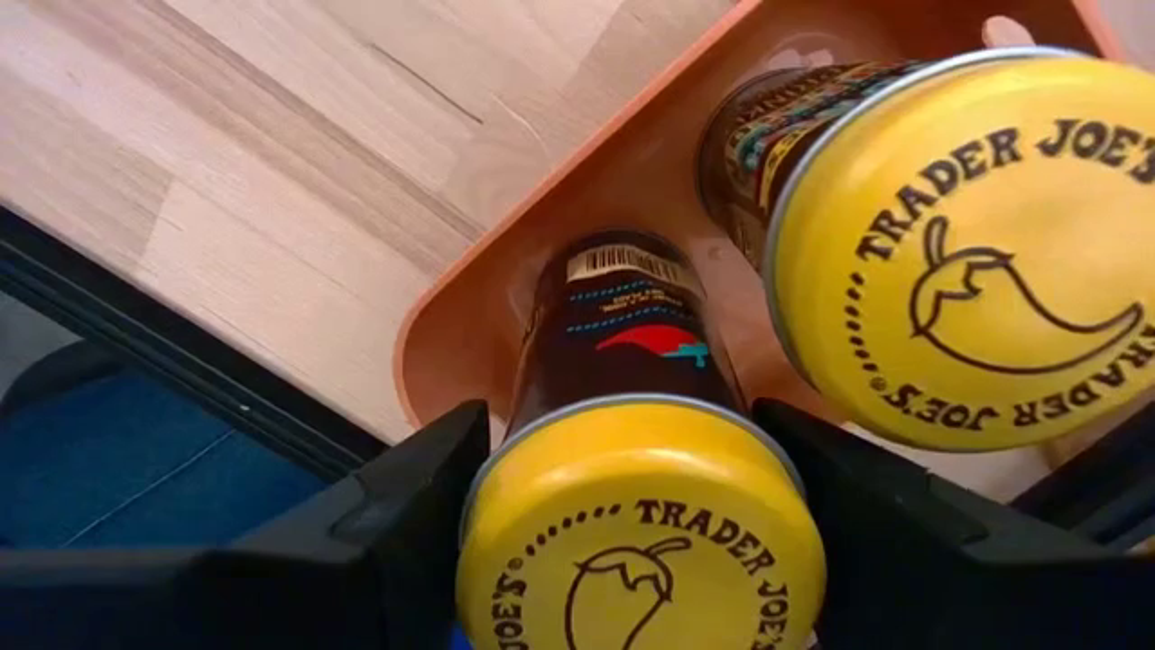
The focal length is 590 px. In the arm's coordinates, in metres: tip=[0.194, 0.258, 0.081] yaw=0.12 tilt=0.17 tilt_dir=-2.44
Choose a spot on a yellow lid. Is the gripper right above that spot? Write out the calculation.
Yellow lid: pixel (643, 547)
Where the gripper would land: (628, 423)
Error right in the picture ≈ 0.004 m
Error up in the picture ≈ 0.010 m (measured parallel to the ground, though from here the point appears below the landing spot)
Picture right, in the arm's axes = (cos(yaw), sin(yaw)) = (cos(0.12), sin(0.12)) = (0.993, 0.120)
Picture up, in the arm's axes = (-sin(yaw), cos(yaw)) = (-0.120, 0.993)
Move = error right × picture right + error up × picture up = 0.004 × (0.993, 0.120) + 0.010 × (-0.120, 0.993) = (0.003, 0.010) m
New position = tip + move = (0.194, 0.258) + (0.003, 0.010) = (0.197, 0.268) m
Length of the move = √(0.003² + 0.010²) = 0.010 m
Lined up (within 0.02 m)? 0.010 < 0.02, so yes
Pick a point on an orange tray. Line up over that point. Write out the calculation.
Orange tray: pixel (623, 183)
Where the gripper would land: (628, 423)
Error right in the picture ≈ -0.007 m
Error up in the picture ≈ 0.026 m
Picture right, in the arm's axes = (cos(yaw), sin(yaw)) = (cos(0.12), sin(0.12)) = (0.993, 0.120)
Picture up, in the arm's axes = (-sin(yaw), cos(yaw)) = (-0.120, 0.993)
Move = error right × picture right + error up × picture up = -0.007 × (0.993, 0.120) + 0.026 × (-0.120, 0.993) = (-0.010, 0.025) m
New position = tip + move = (0.194, 0.258) + (-0.010, 0.025) = (0.184, 0.283) m
Length of the move = √((-0.010)² + 0.025²) = 0.027 m
Lined up before the move (within 0.02 m)? 0.027 ≥ 0.02, so no
